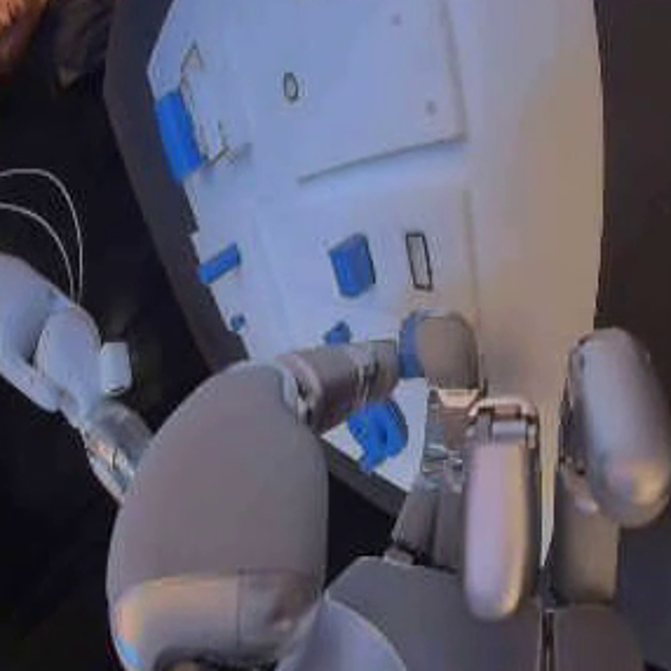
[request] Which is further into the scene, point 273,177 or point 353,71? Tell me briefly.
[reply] Point 273,177.
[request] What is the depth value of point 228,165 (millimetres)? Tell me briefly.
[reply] That's 246 mm.
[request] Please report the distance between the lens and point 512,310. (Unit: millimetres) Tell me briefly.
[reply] 128 mm from the camera.
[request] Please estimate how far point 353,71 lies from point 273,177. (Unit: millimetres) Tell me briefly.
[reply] Just about 96 mm.
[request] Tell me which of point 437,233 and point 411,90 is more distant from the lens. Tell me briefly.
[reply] Farther: point 437,233
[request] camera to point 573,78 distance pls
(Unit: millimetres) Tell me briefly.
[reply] The camera is 74 mm from point 573,78.
